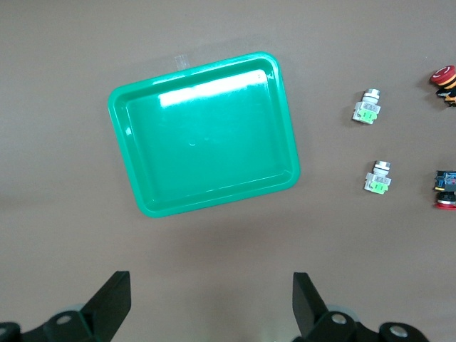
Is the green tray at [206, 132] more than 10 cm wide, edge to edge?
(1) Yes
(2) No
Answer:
1
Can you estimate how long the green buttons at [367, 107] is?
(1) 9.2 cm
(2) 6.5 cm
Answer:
2
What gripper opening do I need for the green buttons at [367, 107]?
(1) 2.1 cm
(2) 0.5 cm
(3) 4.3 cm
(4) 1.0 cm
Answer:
3
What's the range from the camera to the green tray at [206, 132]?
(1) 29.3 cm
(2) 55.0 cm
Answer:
2
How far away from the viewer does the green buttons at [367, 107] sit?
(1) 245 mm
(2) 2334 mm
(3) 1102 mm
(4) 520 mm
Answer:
4
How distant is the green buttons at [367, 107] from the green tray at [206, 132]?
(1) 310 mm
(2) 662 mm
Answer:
1
